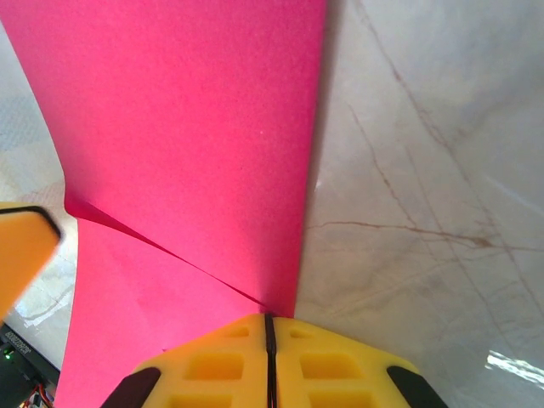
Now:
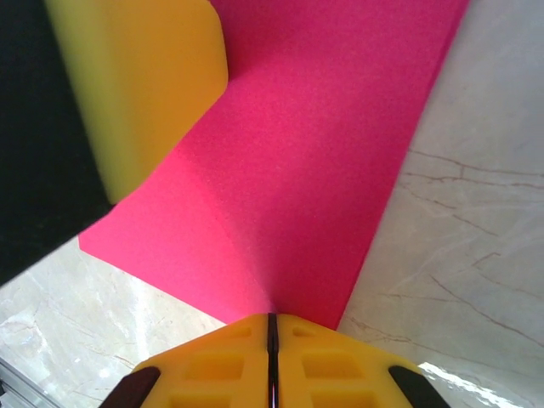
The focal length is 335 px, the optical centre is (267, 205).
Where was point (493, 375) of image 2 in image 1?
out of view
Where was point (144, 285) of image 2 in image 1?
hidden
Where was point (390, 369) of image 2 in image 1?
on the gripper
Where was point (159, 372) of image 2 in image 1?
on the gripper
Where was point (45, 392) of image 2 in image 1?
out of view
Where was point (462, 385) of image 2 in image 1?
out of view
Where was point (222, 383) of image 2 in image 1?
on the gripper
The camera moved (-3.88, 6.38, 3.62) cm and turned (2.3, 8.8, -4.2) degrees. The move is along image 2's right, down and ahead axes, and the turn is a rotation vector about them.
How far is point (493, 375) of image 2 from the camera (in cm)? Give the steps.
Match in image 1: out of view, so can't triangulate
Depth by eye: about 7.1 cm
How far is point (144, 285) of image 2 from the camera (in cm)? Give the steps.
Match in image 1: hidden, so can't triangulate
Depth by eye: about 11.7 cm
